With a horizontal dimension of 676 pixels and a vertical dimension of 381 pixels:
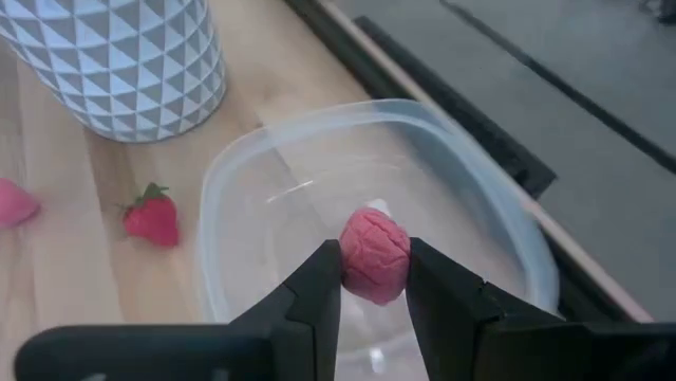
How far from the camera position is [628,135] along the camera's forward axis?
1.415 meters

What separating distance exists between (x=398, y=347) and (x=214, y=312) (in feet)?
0.349

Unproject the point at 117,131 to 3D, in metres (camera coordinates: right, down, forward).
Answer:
(-0.168, -0.047, 0.260)

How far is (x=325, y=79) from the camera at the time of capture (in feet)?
1.036

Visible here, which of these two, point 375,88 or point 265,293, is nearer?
point 265,293

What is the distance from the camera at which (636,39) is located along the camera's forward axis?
1.803 metres

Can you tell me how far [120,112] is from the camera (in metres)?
0.241

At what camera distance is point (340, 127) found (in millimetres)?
224

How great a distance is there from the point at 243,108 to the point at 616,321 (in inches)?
11.54

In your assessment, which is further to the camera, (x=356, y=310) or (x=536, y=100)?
(x=536, y=100)

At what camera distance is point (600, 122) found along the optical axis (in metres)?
1.458

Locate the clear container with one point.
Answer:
[254, 168]

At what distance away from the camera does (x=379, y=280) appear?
0.094 m

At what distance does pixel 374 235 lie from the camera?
3.83 inches

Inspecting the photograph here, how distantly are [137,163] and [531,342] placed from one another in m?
0.285

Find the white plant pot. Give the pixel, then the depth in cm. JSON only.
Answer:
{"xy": [126, 64], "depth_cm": 21.4}

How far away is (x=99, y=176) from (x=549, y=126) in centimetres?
162.2

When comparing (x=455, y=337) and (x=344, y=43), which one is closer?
(x=455, y=337)

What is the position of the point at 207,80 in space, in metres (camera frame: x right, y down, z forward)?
(-0.099, -0.084, 0.257)
